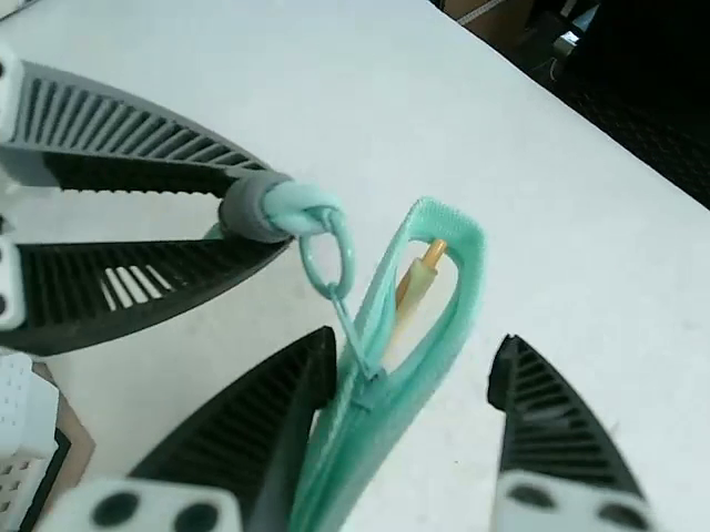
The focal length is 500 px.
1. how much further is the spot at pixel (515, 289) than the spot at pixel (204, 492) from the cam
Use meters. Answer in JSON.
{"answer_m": 0.306}
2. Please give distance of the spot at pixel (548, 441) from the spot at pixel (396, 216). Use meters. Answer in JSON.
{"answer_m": 0.307}
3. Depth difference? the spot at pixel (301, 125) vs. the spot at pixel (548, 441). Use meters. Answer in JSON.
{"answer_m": 0.317}
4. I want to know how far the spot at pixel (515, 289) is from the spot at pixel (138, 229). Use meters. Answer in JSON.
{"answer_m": 0.282}
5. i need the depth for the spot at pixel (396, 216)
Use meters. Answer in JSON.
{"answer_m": 0.391}
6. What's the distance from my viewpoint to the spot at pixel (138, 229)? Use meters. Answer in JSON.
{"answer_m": 0.360}
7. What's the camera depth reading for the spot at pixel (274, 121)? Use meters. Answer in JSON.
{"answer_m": 0.407}
